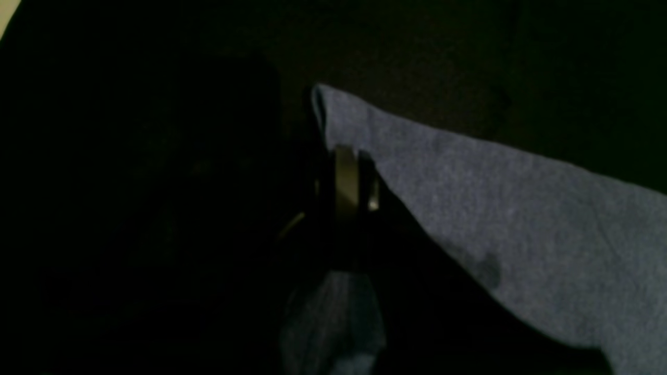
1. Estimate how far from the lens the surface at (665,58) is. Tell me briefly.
0.139 m or so.
